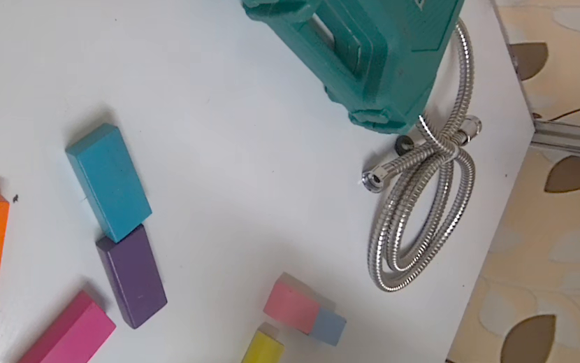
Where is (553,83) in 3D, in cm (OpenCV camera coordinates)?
(36.9, -13.7, 80.9)

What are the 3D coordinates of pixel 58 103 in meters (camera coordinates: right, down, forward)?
(-0.122, -0.039, 0.226)

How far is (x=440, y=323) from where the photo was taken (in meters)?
0.759

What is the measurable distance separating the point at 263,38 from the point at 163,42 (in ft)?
0.291

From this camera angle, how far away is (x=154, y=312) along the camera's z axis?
0.300m

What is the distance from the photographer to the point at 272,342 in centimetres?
41.3

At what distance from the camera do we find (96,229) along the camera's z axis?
10.31 inches

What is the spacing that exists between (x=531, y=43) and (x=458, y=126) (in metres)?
0.267

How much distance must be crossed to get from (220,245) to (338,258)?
172mm

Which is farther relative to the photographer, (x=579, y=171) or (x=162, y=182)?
(x=579, y=171)

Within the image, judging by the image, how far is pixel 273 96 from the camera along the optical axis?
36.2 centimetres

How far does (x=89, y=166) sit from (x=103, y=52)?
0.060 meters

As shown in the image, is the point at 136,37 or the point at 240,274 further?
the point at 240,274

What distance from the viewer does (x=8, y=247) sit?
0.221 metres

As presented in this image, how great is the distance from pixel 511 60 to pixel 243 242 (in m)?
0.560

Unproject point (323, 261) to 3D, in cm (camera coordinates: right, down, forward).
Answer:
(2.6, 7.1, 47.1)

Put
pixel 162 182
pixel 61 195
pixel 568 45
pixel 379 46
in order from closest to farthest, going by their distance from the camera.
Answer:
pixel 61 195 < pixel 162 182 < pixel 379 46 < pixel 568 45

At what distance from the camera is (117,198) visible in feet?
0.839

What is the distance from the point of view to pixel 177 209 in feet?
1.018

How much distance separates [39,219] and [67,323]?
61mm

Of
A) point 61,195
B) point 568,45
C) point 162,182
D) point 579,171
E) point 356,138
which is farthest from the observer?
point 579,171

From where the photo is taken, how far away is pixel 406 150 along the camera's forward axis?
52.0cm

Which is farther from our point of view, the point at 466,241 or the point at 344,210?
the point at 466,241
